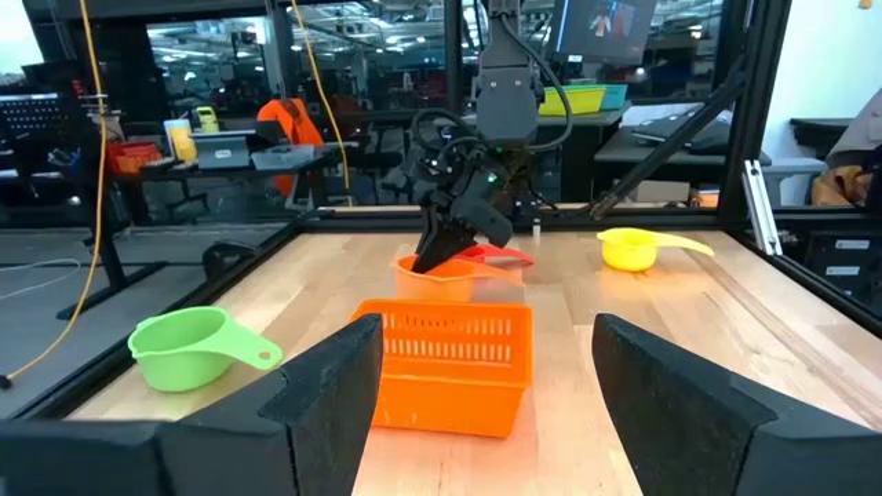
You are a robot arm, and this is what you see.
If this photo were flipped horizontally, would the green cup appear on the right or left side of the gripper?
right
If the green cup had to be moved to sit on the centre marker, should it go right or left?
right
